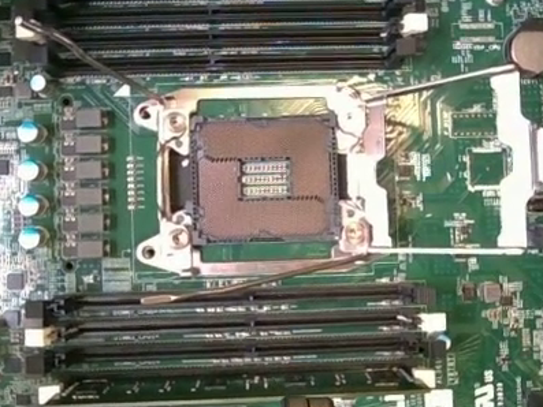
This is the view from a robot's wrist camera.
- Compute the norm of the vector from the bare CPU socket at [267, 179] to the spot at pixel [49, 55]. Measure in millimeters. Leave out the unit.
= 96
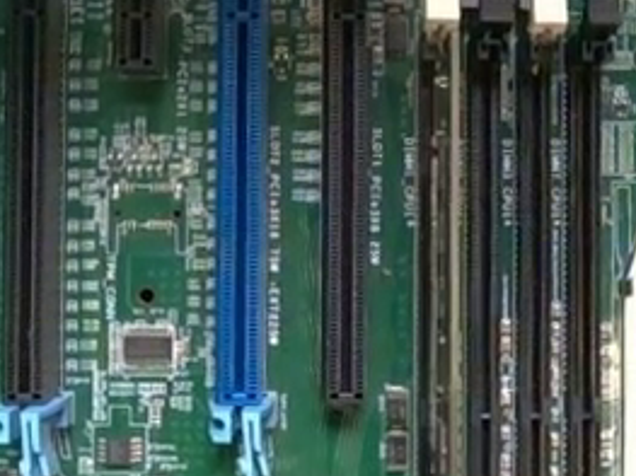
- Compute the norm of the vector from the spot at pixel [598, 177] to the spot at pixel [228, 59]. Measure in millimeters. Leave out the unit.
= 79
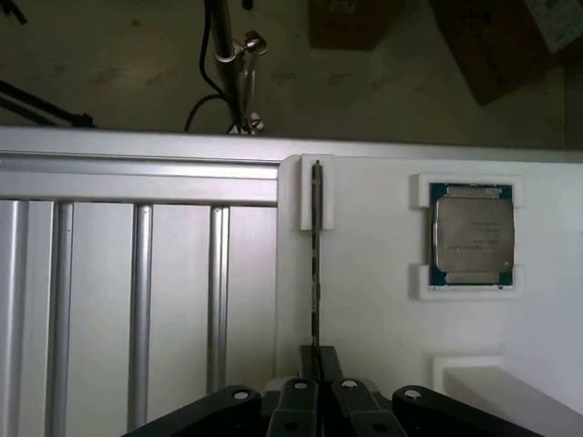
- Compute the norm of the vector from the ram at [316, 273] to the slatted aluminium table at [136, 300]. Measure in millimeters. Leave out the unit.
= 94
